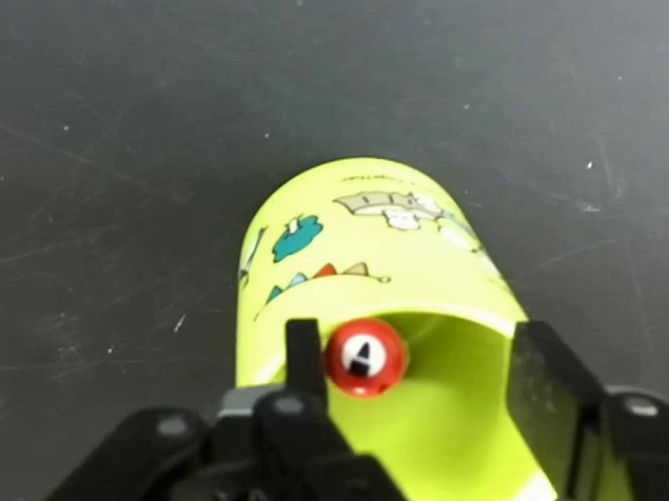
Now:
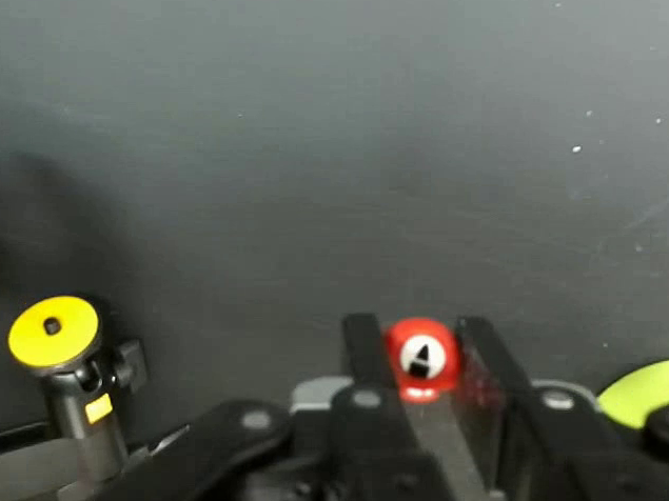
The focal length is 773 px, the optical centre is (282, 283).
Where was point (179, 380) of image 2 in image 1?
out of view
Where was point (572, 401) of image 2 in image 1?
on the gripper
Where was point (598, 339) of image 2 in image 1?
[259, 127]
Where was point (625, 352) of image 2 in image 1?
[291, 145]
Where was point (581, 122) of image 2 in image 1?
out of view
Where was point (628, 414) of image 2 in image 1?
[280, 213]
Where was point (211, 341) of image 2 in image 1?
out of view
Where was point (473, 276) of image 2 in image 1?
[99, 25]
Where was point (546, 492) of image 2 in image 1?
on the gripper
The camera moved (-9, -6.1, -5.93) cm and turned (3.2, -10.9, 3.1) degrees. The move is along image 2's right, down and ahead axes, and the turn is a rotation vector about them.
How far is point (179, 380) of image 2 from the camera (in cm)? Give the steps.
Match in image 1: out of view, so can't triangulate
Depth ≈ 34.6 cm
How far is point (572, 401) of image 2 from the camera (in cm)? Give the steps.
Match in image 1: it moves with the camera, so can't triangulate
Depth ≈ 12.8 cm
